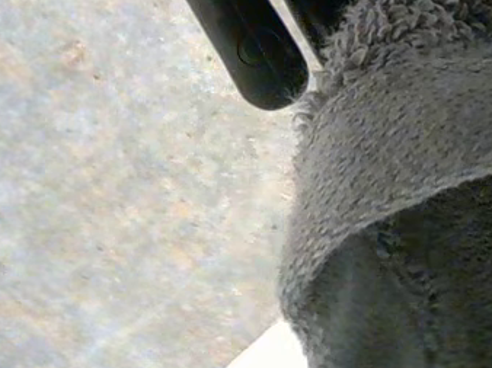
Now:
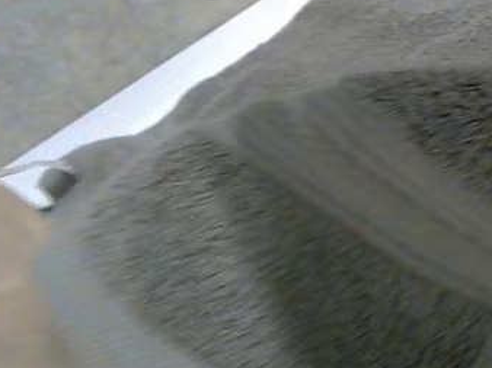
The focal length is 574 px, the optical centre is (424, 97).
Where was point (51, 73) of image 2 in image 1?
[222, 319]
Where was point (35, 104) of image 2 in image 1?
[210, 346]
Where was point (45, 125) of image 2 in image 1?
[218, 363]
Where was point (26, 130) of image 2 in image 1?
out of view
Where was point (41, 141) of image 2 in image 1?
out of view
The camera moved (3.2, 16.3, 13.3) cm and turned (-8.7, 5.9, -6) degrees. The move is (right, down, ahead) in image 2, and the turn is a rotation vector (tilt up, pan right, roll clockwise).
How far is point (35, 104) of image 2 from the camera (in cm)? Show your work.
Same point in image 1: (210, 346)
Lens distortion: too large to triangulate
Depth ≈ 58.0 cm
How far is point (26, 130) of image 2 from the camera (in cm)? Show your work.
Same point in image 1: out of view, so can't triangulate
Depth ≈ 58.2 cm
